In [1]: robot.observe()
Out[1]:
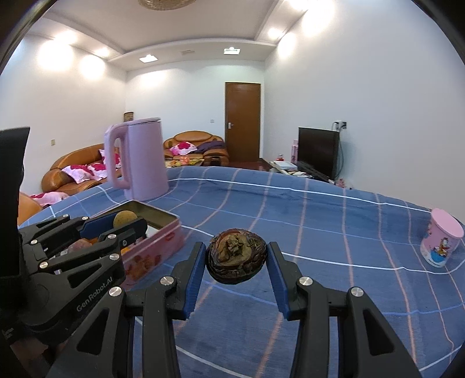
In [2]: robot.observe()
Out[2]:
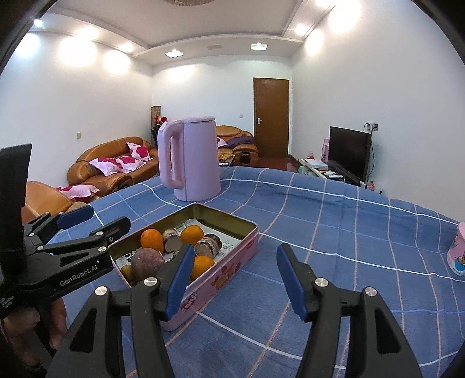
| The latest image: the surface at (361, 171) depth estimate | 131 centimetres |
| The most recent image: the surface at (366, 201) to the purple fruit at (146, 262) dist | 45 centimetres |
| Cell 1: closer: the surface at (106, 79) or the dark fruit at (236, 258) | the dark fruit at (236, 258) |
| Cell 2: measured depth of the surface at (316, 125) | 258 centimetres |
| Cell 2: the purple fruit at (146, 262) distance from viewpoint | 20 centimetres |
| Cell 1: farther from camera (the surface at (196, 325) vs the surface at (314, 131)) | the surface at (314, 131) |
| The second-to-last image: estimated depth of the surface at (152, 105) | 363 centimetres |
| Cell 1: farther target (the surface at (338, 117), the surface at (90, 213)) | the surface at (338, 117) |
